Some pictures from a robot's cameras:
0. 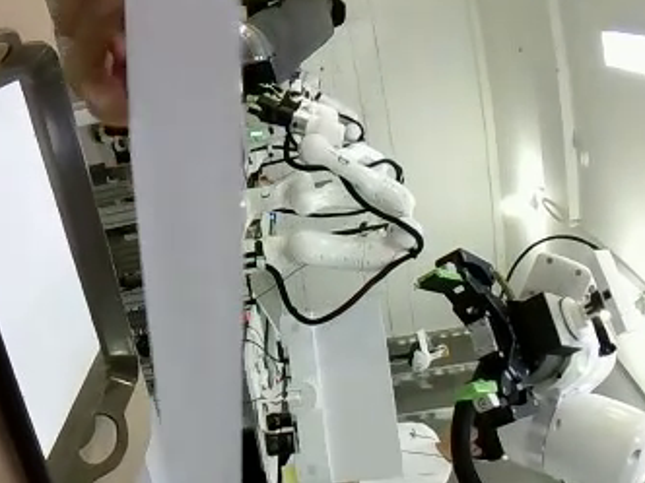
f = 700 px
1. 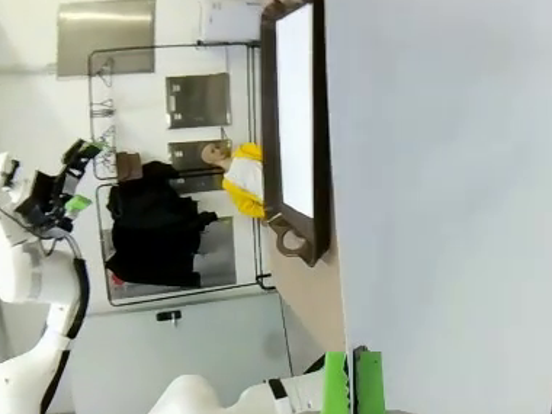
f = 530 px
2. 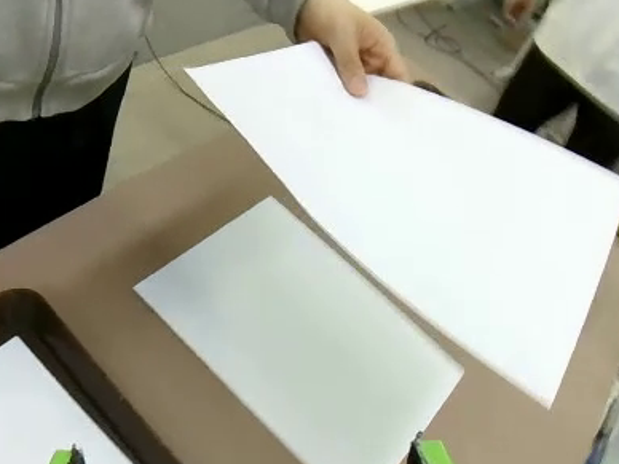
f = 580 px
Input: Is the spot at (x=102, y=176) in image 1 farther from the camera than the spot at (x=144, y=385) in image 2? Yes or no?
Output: yes
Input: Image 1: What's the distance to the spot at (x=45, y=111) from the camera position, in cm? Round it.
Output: around 421cm
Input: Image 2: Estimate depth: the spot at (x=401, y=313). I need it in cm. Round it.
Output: around 63cm
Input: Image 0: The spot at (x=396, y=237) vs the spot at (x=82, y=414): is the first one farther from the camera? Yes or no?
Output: yes
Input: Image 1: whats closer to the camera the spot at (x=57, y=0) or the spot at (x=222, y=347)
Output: the spot at (x=57, y=0)
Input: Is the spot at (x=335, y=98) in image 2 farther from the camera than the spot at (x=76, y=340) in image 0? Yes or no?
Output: no
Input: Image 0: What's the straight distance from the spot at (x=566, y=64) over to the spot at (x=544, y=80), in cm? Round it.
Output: around 34cm
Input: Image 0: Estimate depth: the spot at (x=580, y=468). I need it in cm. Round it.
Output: around 67cm
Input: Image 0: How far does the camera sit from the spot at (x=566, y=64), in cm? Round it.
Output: around 378cm
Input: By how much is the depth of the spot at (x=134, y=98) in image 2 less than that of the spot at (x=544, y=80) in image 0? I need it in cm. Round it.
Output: 207cm
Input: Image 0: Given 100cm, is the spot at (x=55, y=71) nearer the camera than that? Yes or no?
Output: yes
